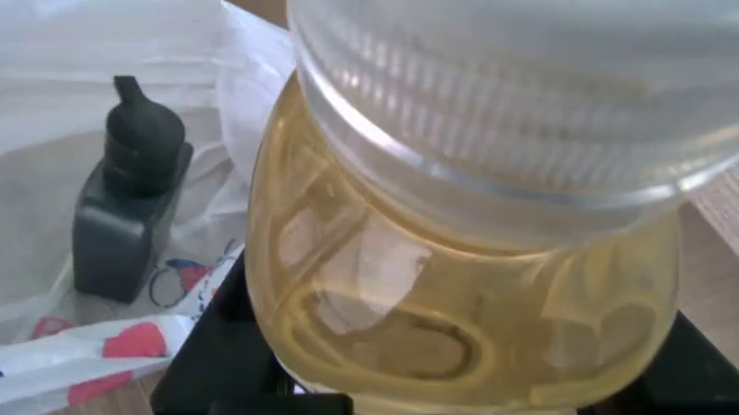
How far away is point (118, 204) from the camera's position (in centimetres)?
19.7

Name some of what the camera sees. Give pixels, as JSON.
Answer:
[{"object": "bottle", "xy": [473, 278]}]

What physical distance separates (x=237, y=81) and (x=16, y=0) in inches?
5.07

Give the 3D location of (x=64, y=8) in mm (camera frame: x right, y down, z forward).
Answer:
(-157, -103, 224)

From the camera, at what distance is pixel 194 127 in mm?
318

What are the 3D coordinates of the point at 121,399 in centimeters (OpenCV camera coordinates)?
(-13.6, 10.5, 23.4)

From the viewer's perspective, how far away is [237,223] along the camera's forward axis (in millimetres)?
332

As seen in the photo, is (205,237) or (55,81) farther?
(205,237)

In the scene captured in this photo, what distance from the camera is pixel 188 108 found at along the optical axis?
12.17 inches

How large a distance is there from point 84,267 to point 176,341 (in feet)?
0.269

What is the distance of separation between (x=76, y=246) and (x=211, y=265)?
9.9 cm

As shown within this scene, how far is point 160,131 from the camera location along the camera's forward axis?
186 mm

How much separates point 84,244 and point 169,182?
0.179ft

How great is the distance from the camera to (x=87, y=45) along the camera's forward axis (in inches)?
9.30

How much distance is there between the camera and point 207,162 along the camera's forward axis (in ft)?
1.065

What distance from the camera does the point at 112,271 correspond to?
22.6 centimetres

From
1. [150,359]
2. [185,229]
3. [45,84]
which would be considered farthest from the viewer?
[185,229]

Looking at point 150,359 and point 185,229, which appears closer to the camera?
point 150,359
